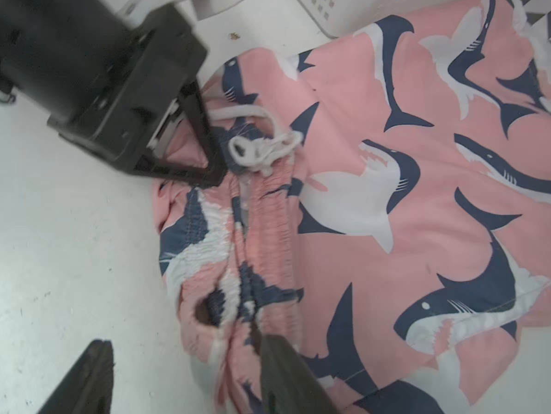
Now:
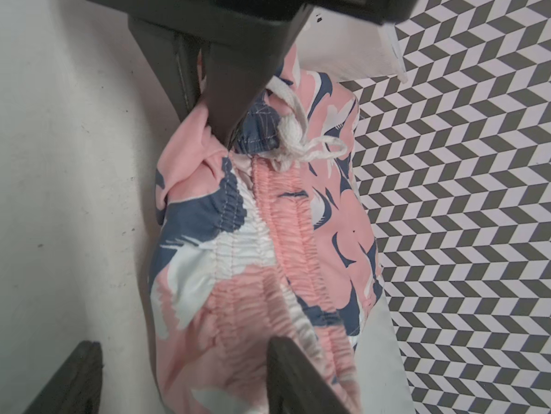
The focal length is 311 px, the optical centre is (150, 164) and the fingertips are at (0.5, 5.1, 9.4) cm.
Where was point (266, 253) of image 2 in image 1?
[220, 253]
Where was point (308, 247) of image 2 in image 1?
[281, 234]
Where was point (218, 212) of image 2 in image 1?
[184, 232]
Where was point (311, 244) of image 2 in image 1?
[284, 231]
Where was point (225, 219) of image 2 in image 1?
[190, 235]
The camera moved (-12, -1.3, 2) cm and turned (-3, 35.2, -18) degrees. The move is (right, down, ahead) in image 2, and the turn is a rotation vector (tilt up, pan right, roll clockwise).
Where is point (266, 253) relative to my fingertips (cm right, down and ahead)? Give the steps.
Same point in image 1: (220, 253)
Lens distortion: small
With the camera's turn undone = (220, 253) rotated by (3, -35.2, 18) degrees = (-7, 228)
Disparity in x = -7 - 266 = -273 px
Pixels from centre = -7 - 150 = -157 px
Depth = (focal length * move right - pixels from centre * move ahead) / disparity = (311 * (-12) - (-157) * 2) / (-273) = (-3732 - (-314)) / (-273) = -3418 / (-273) = 12.5 cm
Right of the camera: about 4.6 cm
Down from the camera: about 3.3 cm
From the fingertips = (right, down, depth) - fingertips = (4.6, 3.3, 12.5) - (0.5, 5.1, 9.4) = (4.1, -1.8, 3.1) cm
Is that point where the fingertips would close? no
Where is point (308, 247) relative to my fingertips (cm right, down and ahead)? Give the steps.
Same point in image 1: (281, 234)
Lens distortion: small
With the camera's turn undone = (281, 234) rotated by (3, -35.2, 18) degrees = (60, 220)
Disparity in x = 60 - 308 = -248 px
Pixels from centre = 60 - 150 = -90 px
Depth = (focal length * move right - pixels from centre * move ahead) / disparity = (311 * (-12) - (-90) * 2) / (-248) = (-3732 - (-180)) / (-248) = -3552 / (-248) = 14.3 cm
Right of the camera: about 7.2 cm
Down from the camera: about 3.5 cm
From the fingertips = (right, down, depth) - fingertips = (7.2, 3.5, 14.3) - (0.5, 5.1, 9.4) = (6.7, -1.6, 4.9) cm
Is that point where the fingertips would close? no
